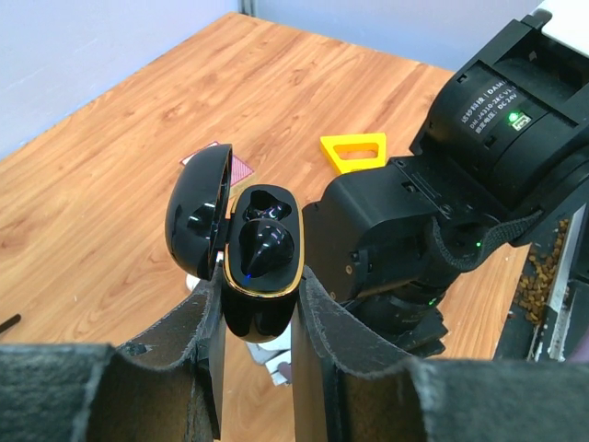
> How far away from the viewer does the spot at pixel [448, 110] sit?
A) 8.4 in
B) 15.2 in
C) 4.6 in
A
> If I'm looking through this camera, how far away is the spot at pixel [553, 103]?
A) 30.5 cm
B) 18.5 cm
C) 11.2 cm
B
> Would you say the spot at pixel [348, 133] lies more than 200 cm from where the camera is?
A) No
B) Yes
A
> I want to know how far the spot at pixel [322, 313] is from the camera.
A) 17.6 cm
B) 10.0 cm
B
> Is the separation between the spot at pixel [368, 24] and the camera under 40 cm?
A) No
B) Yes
A
